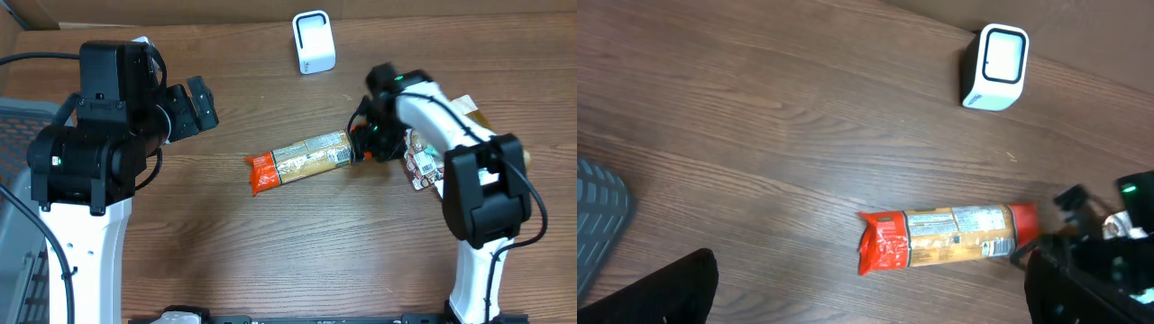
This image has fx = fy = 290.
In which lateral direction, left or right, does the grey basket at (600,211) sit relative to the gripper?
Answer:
Left
